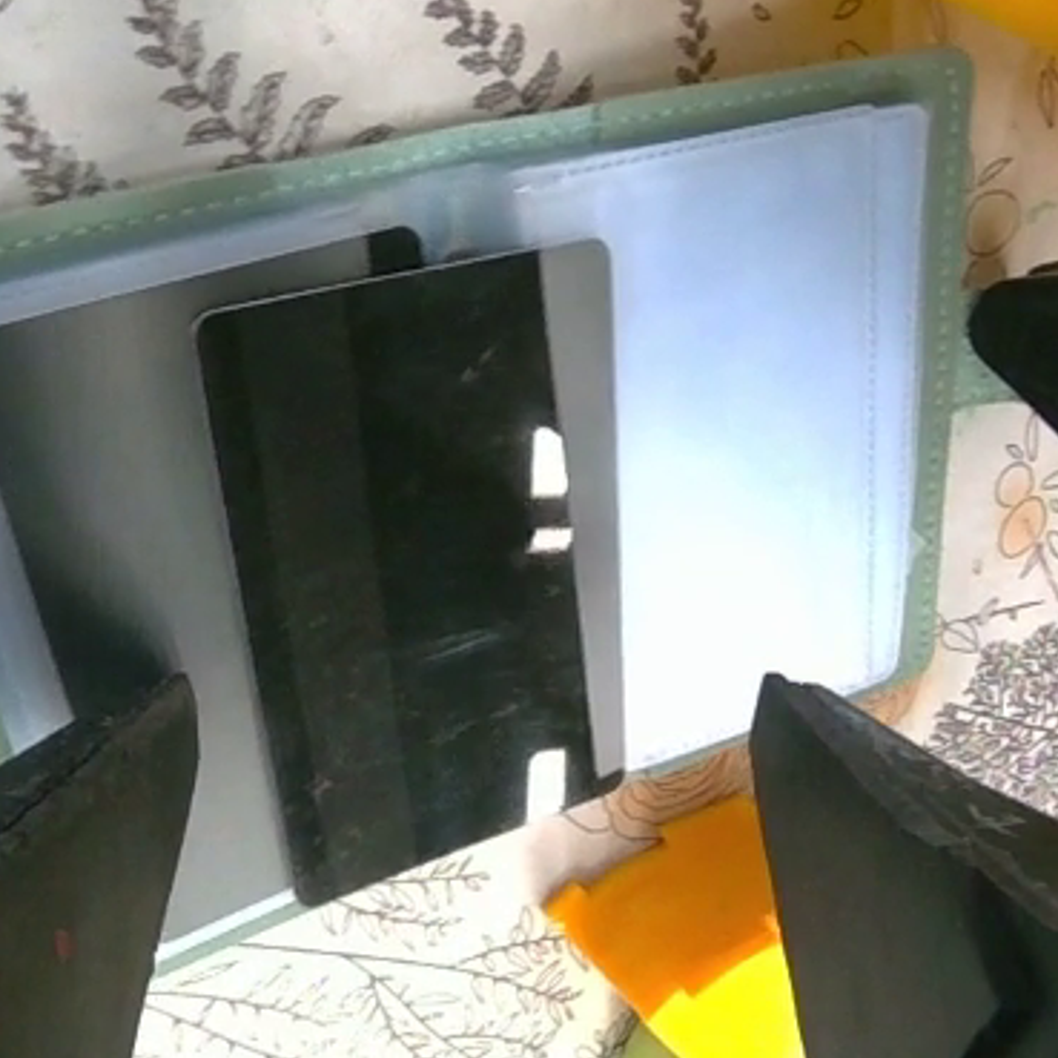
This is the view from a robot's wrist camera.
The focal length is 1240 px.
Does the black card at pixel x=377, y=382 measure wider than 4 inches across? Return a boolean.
False
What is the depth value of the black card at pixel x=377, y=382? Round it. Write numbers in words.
Six inches
